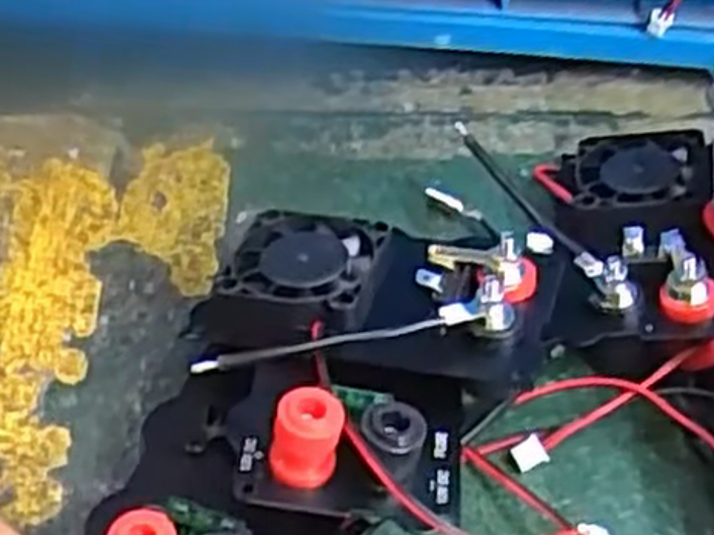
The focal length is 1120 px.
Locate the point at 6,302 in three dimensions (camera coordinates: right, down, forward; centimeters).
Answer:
(-10.4, 1.0, 33.3)

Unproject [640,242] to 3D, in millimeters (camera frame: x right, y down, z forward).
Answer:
(81, -7, 315)

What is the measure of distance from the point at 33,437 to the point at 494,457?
126 mm

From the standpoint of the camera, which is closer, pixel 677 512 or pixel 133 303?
pixel 677 512

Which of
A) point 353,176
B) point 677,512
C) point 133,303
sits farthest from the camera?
point 353,176

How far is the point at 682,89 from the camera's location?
15.86 inches

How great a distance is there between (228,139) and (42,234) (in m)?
0.072

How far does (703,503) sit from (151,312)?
0.166 metres

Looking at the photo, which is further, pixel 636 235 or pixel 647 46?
pixel 647 46

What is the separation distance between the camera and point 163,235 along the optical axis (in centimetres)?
35.4

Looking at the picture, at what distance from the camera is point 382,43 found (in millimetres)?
400

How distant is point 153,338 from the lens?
327mm

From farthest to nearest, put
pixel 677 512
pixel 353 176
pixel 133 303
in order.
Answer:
pixel 353 176, pixel 133 303, pixel 677 512

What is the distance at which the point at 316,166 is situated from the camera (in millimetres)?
374

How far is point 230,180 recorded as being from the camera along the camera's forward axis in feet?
1.222

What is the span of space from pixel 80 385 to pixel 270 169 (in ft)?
0.332

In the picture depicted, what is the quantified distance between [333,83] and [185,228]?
8.8 centimetres

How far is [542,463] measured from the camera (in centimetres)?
30.0

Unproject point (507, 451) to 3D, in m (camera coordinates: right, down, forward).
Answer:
(0.041, 0.050, 0.302)

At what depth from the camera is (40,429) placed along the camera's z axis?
1.007ft

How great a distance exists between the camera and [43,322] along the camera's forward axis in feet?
1.082

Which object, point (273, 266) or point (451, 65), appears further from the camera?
point (451, 65)

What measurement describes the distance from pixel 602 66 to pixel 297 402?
0.209 meters
